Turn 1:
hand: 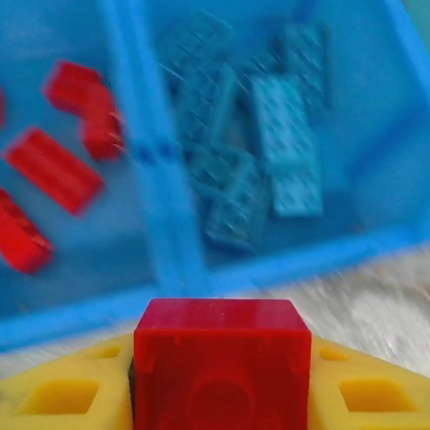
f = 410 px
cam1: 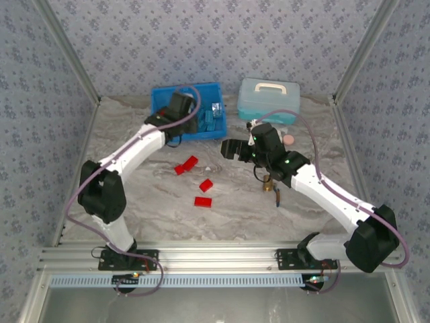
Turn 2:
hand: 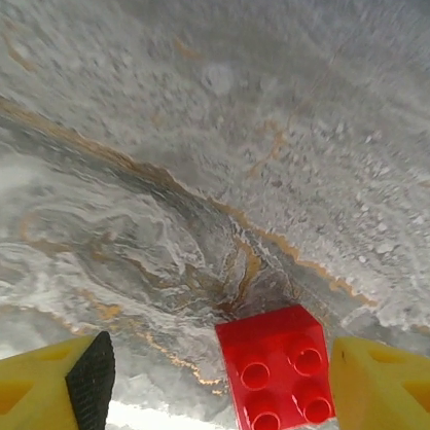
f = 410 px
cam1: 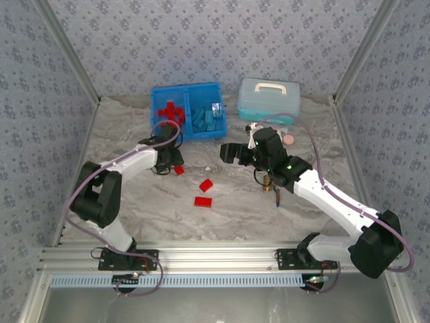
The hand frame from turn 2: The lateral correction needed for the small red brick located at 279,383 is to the right.
